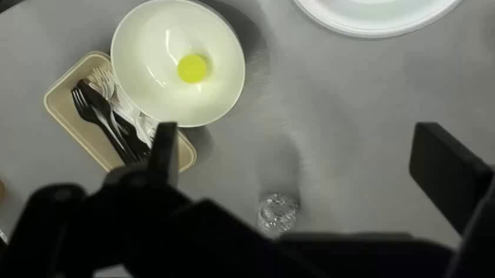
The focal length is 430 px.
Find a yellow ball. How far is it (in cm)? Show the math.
Pixel: (192, 65)
Opposite edges: (177, 68), (207, 68)
Span in the image = 207 − 177 = 30 px
Physical span ≈ 4.1 cm
Depth = focal length × physical span / span in the image = 430 × 4.1 / 30 = 58.8 cm
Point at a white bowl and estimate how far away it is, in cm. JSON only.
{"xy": [171, 28], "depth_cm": 58.7}
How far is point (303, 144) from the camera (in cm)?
63.5
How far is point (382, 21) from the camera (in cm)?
52.1
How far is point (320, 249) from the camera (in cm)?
9.2
